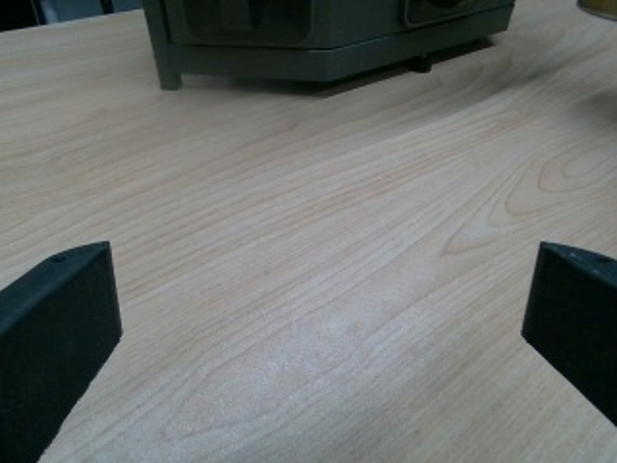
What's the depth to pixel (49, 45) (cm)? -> 31.5 cm
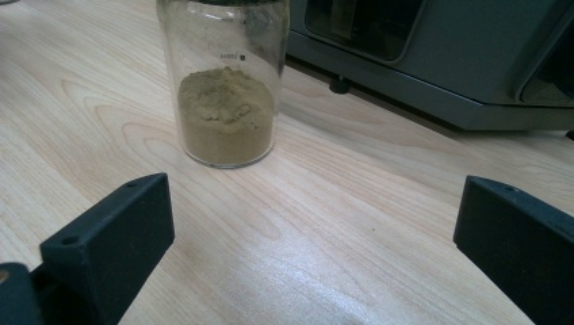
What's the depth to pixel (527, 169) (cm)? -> 16.1 cm
